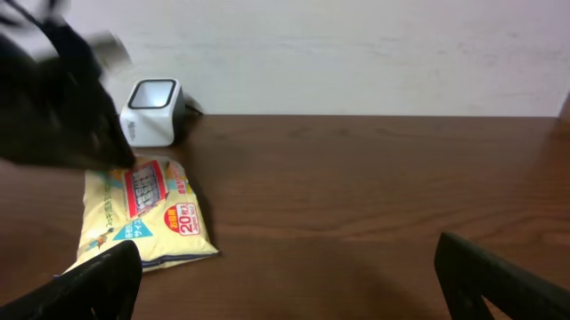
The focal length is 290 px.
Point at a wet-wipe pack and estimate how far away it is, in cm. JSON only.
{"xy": [139, 200], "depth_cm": 31.1}
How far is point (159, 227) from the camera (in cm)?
27.8
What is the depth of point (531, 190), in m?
0.38
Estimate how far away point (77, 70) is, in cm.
22.2
